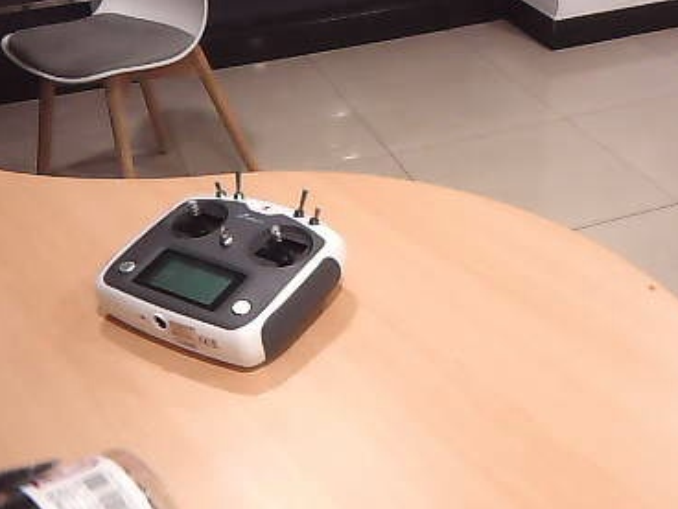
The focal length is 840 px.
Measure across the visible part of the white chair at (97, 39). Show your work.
Real size ~ 49.7 cm
Edge pixels: (6, 57), (207, 19)
Size in pixels = sqrt((207 - 6)**2 + (57 - 19)**2) = 205 px
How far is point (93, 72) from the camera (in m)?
1.968
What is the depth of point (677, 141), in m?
2.655
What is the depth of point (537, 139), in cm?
270.1
